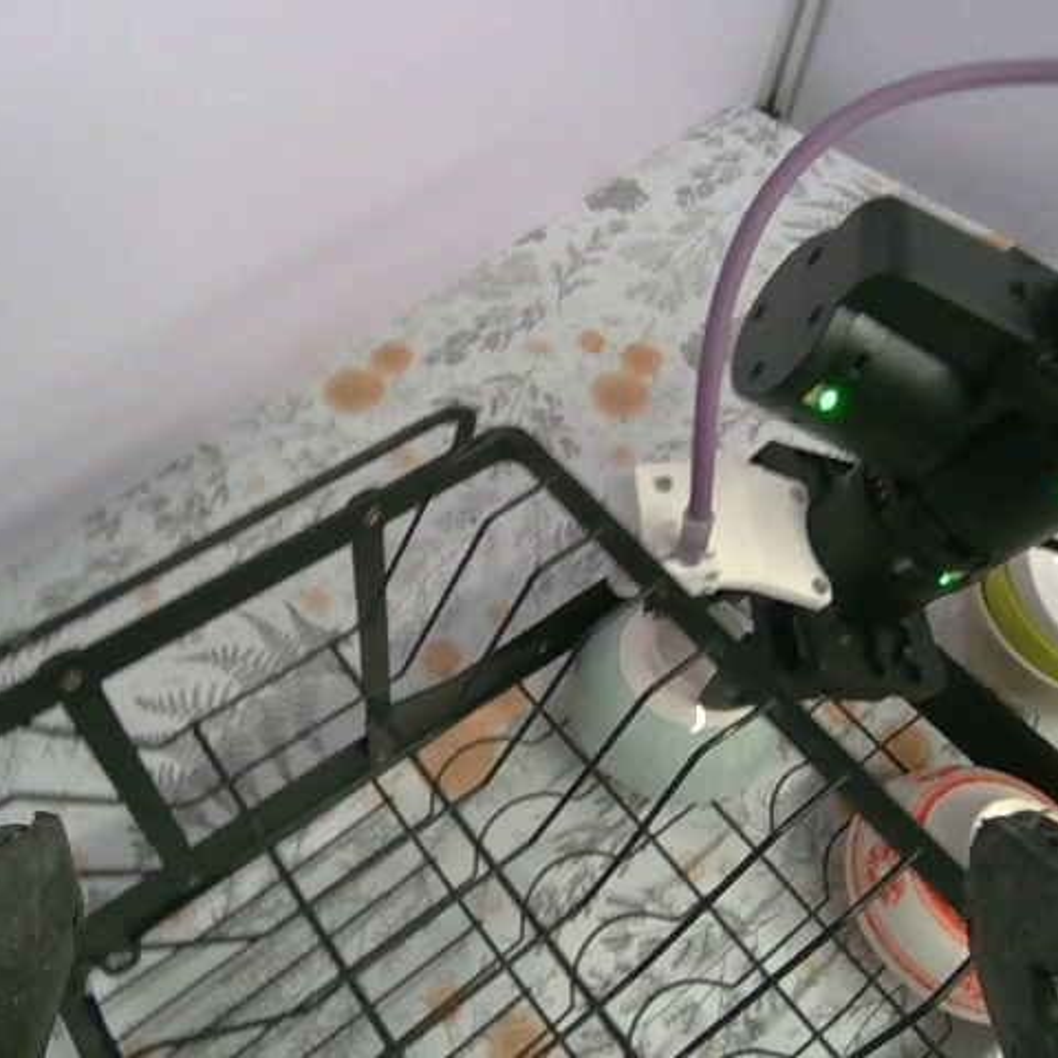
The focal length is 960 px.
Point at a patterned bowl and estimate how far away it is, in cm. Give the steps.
Location: (600, 717)
Opposite edges: (586, 642), (729, 795)
Apparent span = √((729 − 586)² + (795 − 642)²) = 209 px
Physical span ≈ 10.3 cm
Distance from the camera = focal length × physical span ÷ apparent span = 960 × 10.3 ÷ 209 = 47.3 cm
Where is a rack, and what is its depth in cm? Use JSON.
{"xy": [386, 882], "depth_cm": 45.8}
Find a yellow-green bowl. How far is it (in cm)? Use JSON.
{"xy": [1034, 649], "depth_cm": 47.1}
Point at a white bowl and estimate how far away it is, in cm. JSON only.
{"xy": [951, 799], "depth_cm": 42.5}
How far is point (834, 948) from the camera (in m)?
0.45
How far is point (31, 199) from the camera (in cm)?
42.6
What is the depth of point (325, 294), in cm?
61.5
